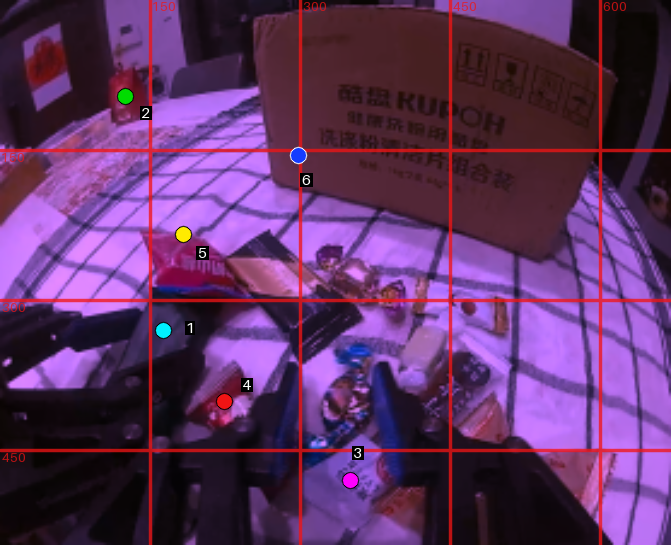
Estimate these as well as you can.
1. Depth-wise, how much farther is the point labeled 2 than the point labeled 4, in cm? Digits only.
46.5
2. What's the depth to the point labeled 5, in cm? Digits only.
16.4
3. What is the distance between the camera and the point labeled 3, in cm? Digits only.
8.7
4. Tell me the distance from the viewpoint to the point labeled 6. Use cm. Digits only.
21.1
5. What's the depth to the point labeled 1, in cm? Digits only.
13.6
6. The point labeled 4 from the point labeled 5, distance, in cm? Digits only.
10.8
